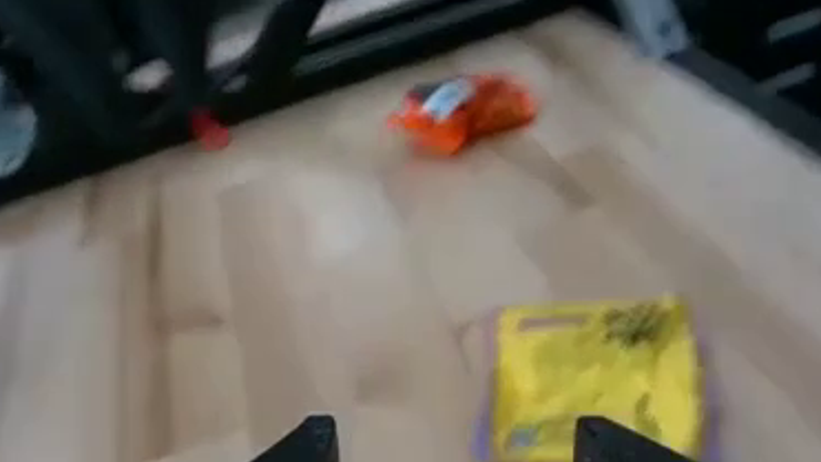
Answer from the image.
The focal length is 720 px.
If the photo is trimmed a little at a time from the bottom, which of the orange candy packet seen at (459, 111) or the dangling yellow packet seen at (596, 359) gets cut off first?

the dangling yellow packet

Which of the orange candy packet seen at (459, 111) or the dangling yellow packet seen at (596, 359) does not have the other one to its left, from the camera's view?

the orange candy packet

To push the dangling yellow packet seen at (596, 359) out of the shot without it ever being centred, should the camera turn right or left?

left

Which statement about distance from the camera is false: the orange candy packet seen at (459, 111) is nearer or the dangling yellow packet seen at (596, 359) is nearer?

the orange candy packet is nearer

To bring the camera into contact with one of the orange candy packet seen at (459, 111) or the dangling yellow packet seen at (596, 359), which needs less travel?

the dangling yellow packet

